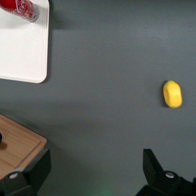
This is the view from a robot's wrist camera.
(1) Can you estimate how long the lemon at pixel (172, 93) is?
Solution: 84 mm.
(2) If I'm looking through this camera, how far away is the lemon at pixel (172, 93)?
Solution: 457 mm.
